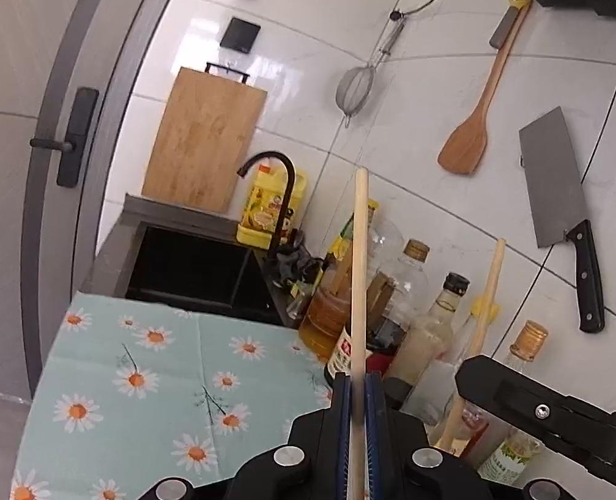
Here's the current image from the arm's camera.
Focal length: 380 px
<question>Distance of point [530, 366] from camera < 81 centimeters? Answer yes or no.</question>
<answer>yes</answer>
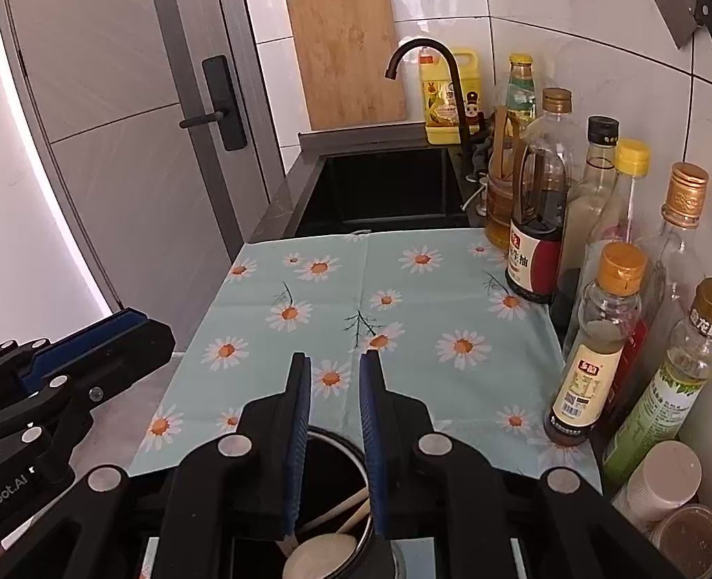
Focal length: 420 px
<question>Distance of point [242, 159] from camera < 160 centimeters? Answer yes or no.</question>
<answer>yes</answer>
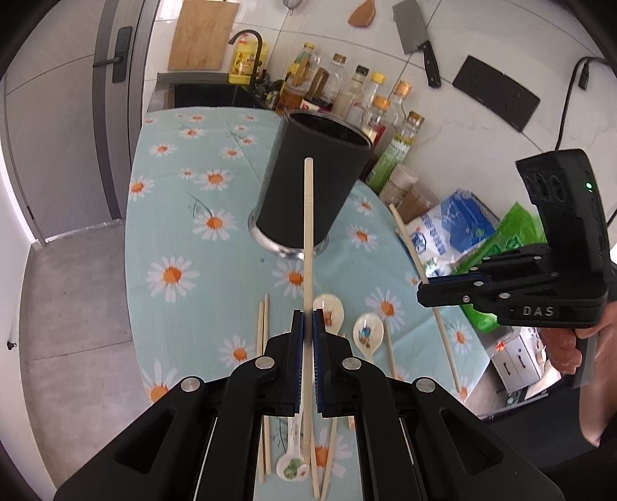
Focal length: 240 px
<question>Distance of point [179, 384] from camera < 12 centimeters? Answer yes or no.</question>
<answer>yes</answer>
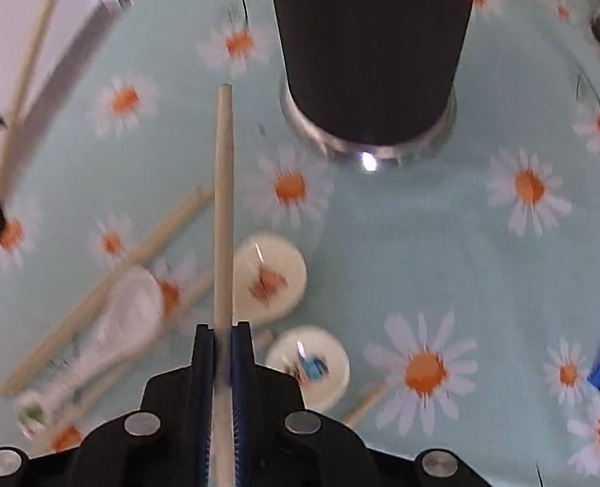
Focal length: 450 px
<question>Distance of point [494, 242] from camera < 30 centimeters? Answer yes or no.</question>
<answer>yes</answer>
